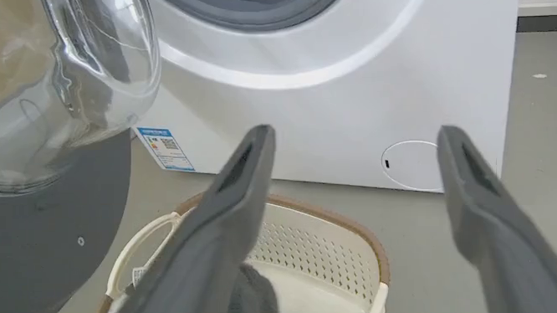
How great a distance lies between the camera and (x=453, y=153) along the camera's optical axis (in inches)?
3.79

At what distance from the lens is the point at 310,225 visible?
0.527 metres

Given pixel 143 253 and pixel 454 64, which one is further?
pixel 143 253

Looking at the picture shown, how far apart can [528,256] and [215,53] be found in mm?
549

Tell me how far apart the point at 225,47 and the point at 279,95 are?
0.097m

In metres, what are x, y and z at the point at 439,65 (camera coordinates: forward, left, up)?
(0.441, -0.182, 0.103)

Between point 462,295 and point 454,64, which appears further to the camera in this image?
point 462,295

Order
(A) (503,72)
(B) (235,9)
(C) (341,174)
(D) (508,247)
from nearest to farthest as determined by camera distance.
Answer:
1. (D) (508,247)
2. (A) (503,72)
3. (B) (235,9)
4. (C) (341,174)

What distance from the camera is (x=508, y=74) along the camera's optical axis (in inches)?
16.45

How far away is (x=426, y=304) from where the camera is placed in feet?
1.759

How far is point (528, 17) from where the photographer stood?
82.7cm

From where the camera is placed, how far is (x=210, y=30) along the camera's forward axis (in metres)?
0.553

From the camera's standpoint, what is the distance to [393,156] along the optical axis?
1.903 feet

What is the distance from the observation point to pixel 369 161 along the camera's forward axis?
0.608 m

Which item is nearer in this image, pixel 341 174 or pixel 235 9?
pixel 235 9

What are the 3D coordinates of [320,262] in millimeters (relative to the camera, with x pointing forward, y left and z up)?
(572, -58, -142)

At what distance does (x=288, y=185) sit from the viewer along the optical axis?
73.9cm

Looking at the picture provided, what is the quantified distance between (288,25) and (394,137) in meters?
0.206

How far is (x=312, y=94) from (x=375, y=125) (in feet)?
0.312

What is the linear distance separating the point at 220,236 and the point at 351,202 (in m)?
0.614

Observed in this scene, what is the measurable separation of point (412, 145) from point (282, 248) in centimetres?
23.3

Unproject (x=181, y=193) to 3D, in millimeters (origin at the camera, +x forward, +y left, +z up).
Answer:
(817, 176, -66)

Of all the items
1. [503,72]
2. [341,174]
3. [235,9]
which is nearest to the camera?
[503,72]
